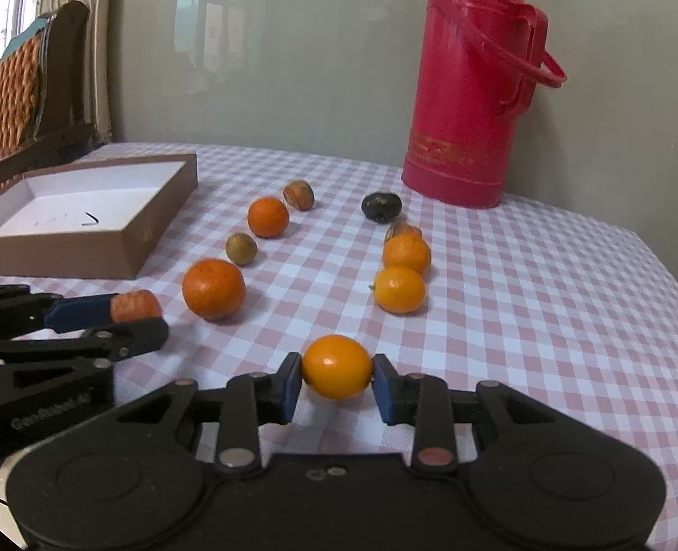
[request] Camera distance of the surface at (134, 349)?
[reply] Around 0.131 meters.
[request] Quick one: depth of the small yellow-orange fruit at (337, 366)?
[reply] Around 0.129 meters.
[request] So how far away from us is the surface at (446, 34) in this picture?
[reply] Around 0.315 meters.
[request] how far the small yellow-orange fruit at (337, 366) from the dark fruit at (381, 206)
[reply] Around 0.234 meters.
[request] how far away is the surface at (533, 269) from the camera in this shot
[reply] Around 0.303 meters.
